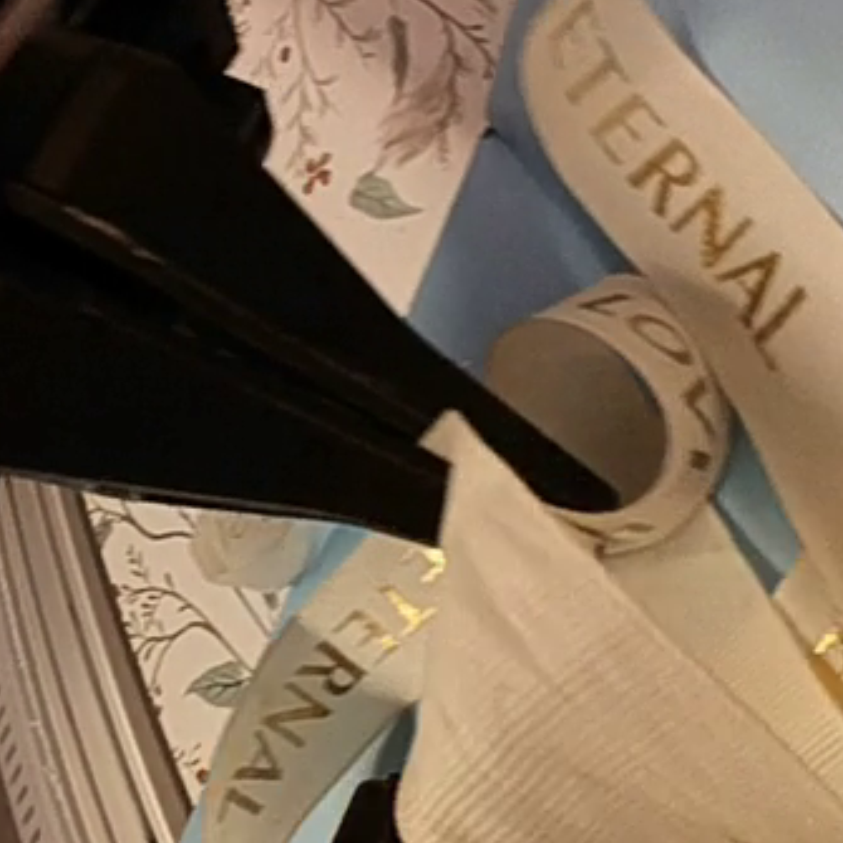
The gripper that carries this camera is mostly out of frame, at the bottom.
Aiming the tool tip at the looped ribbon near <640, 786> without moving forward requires 1.7 centimetres to the right and 3.2 centimetres up.
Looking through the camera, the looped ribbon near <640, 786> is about 6.1 centimetres away.
